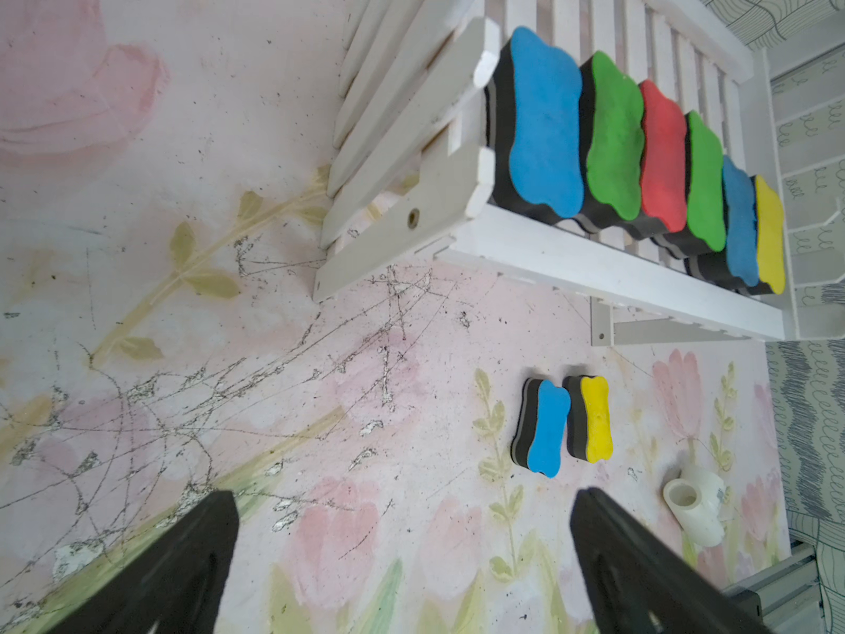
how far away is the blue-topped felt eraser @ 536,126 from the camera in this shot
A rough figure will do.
It's roughly 14 cm from the lens.
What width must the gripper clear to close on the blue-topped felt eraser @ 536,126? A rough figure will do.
Just about 4 cm.
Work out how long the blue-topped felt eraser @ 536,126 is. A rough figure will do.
Estimated 7 cm.
